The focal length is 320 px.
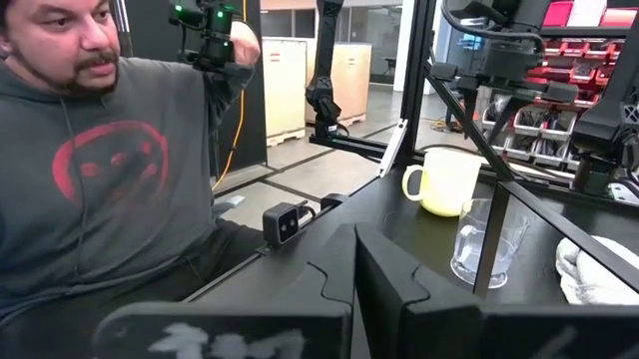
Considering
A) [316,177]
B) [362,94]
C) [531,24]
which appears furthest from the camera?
[362,94]

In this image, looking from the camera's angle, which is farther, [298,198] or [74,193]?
[298,198]

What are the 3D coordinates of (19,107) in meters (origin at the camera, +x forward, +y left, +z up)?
(0.475, 0.446, 0.110)

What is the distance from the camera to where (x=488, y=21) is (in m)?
0.43

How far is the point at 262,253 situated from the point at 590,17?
229.5 cm

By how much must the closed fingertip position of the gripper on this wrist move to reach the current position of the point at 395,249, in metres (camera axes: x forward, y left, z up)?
(-0.027, -0.009, 0.001)

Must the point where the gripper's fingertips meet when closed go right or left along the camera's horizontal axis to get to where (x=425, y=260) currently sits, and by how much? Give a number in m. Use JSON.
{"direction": "right", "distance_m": 0.127}

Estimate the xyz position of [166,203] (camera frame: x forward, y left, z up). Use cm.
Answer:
(67.1, 32.1, -4.7)

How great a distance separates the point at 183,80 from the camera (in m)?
0.67

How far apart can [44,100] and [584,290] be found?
75.8cm

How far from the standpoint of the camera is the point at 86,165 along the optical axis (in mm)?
542

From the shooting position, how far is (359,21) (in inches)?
183.51

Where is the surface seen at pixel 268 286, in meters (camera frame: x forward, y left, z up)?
(0.374, 0.061, -0.122)

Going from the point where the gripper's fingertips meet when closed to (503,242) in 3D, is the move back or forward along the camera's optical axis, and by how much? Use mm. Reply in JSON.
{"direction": "forward", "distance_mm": 246}

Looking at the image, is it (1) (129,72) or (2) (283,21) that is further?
(2) (283,21)

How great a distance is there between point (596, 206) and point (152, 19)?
2.35m

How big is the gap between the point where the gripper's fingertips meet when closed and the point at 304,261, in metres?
0.32

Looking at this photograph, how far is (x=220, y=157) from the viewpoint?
254.6 centimetres

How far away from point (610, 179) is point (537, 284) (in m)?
0.34

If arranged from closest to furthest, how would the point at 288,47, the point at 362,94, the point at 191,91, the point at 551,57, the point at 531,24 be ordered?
the point at 531,24 < the point at 191,91 < the point at 551,57 < the point at 288,47 < the point at 362,94

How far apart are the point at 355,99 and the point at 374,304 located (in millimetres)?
3887

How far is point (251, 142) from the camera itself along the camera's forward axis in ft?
9.09

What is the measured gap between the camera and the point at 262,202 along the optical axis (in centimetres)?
230.8

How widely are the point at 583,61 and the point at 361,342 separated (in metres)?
2.20

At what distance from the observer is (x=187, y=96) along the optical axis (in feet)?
2.21

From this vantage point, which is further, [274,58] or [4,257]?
[274,58]

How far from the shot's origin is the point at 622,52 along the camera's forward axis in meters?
0.53
